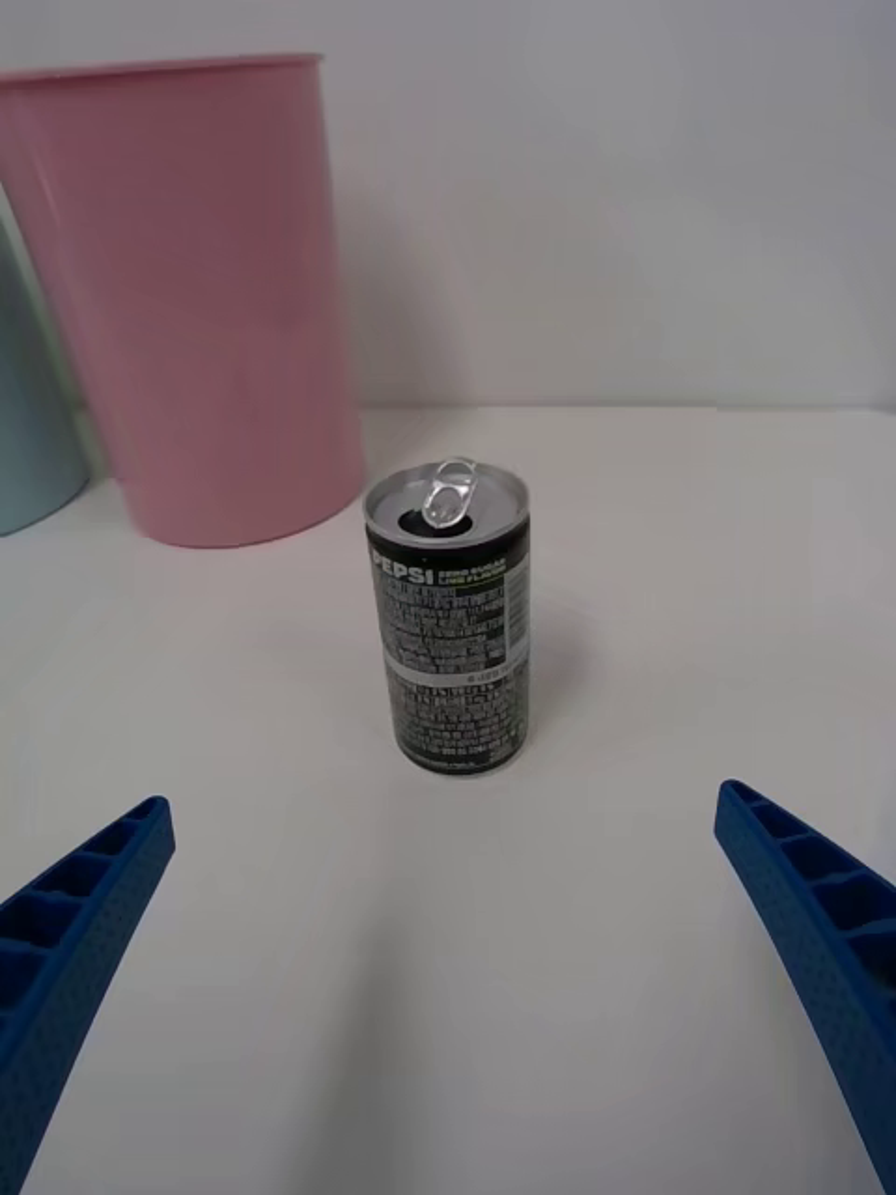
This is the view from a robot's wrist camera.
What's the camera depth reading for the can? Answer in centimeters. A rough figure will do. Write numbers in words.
Twenty-three centimetres.
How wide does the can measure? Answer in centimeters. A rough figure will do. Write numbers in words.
Five centimetres.
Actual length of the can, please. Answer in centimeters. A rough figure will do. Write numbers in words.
Eleven centimetres.
